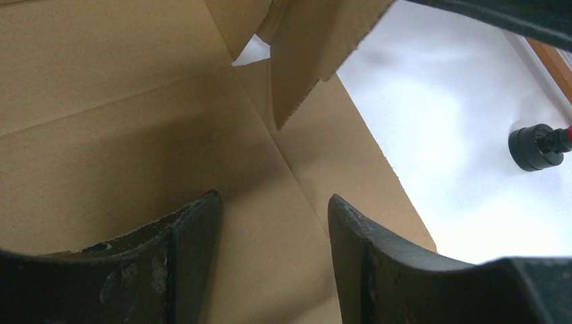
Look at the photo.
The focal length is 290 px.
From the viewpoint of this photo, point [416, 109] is 22.7 cm away.
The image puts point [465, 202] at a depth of 22.1 cm.
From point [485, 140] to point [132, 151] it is 27.2 cm.
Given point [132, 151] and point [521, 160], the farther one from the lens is point [521, 160].
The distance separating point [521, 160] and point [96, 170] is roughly 32.2 cm.
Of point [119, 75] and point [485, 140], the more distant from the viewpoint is point [485, 140].
